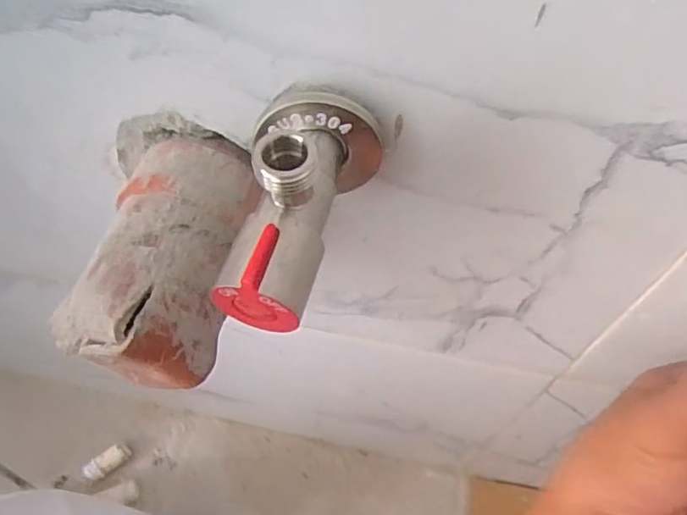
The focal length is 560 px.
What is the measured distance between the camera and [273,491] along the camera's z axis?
0.584 meters

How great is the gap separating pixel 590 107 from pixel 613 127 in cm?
1.0

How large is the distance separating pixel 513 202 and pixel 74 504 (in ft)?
1.531

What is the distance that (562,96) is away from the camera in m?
0.182

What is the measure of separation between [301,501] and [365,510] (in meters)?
0.066

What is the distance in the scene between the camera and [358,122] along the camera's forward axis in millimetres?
192

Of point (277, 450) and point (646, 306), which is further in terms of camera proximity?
point (277, 450)

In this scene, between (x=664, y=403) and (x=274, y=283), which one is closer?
(x=274, y=283)

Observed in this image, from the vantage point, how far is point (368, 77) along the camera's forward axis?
0.188 meters

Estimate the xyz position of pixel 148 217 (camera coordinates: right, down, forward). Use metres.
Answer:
(-0.074, -0.015, 0.212)

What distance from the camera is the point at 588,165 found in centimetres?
19.8

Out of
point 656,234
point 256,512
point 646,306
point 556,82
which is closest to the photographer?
point 556,82

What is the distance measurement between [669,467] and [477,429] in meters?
0.250

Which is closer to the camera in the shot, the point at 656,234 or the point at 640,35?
the point at 640,35

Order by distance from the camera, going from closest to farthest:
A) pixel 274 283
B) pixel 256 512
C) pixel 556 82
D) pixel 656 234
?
pixel 274 283 → pixel 556 82 → pixel 656 234 → pixel 256 512

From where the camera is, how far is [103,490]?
1.858ft

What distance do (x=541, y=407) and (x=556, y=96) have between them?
28.2 centimetres

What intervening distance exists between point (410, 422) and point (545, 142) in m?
0.355

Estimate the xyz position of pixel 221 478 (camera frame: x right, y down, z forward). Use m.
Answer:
(-0.128, 0.232, 0.590)

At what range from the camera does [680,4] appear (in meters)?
0.175

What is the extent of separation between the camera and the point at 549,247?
243mm

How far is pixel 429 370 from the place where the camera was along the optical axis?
403 mm

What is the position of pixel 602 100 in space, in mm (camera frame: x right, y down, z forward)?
(84, -51, 181)
